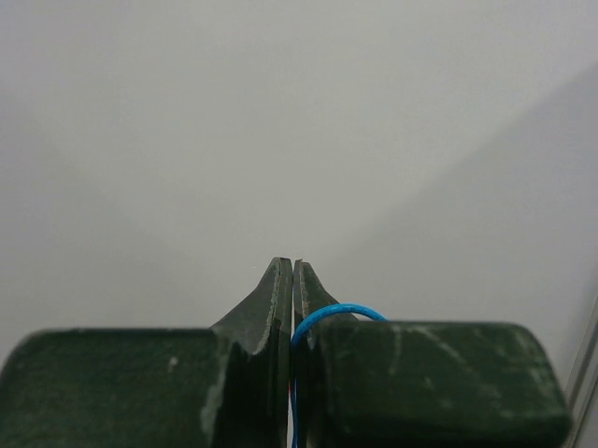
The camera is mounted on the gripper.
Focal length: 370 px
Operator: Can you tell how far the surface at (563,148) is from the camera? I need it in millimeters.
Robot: It's about 466 mm away.
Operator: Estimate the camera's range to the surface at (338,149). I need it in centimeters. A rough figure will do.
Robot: About 36 cm from the camera.
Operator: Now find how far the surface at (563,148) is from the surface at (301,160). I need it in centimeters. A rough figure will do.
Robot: Straight line: 36 cm.
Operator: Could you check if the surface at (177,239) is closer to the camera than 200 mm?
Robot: No.
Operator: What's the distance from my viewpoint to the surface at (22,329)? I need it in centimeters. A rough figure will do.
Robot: The camera is 29 cm from the surface at (22,329).
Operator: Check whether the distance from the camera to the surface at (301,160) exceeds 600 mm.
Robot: No.
